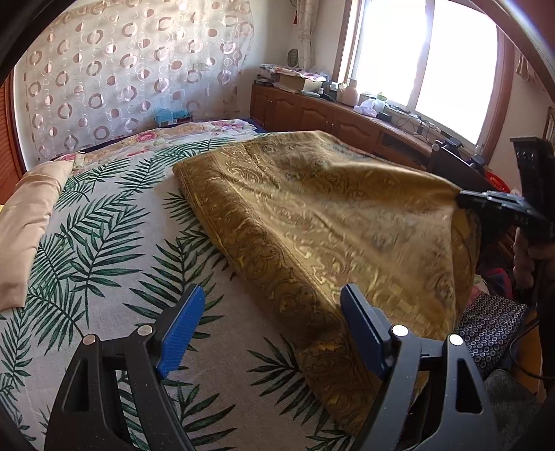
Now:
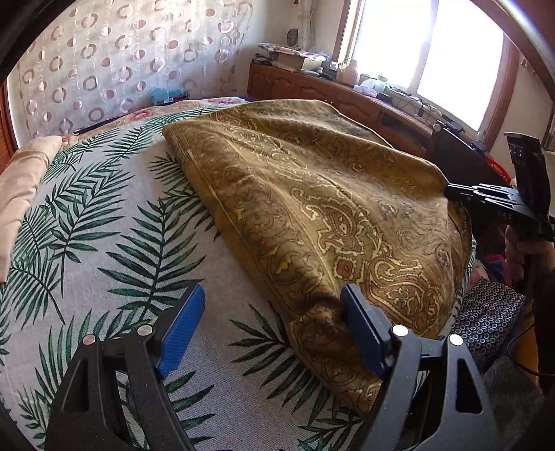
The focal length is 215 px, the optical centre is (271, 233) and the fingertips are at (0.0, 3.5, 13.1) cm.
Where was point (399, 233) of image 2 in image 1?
[397, 260]
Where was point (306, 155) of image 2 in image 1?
[304, 193]
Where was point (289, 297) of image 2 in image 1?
[296, 329]
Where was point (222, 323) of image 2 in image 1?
[241, 353]
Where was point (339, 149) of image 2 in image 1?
[338, 179]
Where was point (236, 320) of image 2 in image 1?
[252, 350]
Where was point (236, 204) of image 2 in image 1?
[237, 252]
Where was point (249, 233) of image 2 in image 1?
[251, 280]
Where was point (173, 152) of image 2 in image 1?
[184, 192]
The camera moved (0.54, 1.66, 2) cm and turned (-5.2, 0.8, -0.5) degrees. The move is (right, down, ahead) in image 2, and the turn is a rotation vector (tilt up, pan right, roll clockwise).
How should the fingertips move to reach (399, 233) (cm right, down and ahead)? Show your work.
Same point in image 1: (397, 260)
Lens distortion: too large to triangulate
Estimated depth ≈ 16.1 cm
Right of the camera ≈ 10.9 cm
Down from the camera ≈ 0.0 cm
From the fingertips = (right, down, depth) - fingertips = (10.9, 0.0, 16.1) - (0.0, 3.5, 13.1) = (10.9, -3.5, 3.0) cm
Between the fingers? no
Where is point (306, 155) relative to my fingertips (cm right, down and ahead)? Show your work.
Same point in image 1: (304, 193)
Lens distortion: too large to triangulate
Estimated depth ≈ 22.9 cm
Right of the camera ≈ 3.8 cm
Down from the camera ≈ -8.7 cm
From the fingertips = (right, down, depth) - fingertips = (3.8, -8.7, 22.9) - (0.0, 3.5, 13.1) = (3.8, -12.2, 9.8) cm
Between the fingers? no
